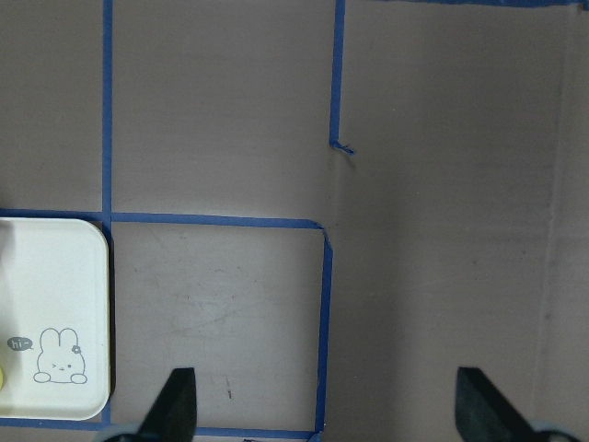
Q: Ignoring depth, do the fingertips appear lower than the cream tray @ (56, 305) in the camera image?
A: yes
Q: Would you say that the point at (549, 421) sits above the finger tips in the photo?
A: no
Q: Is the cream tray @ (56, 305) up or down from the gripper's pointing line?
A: down
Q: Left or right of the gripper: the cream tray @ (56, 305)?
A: left
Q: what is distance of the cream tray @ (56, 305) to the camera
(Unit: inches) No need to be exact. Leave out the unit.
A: 18
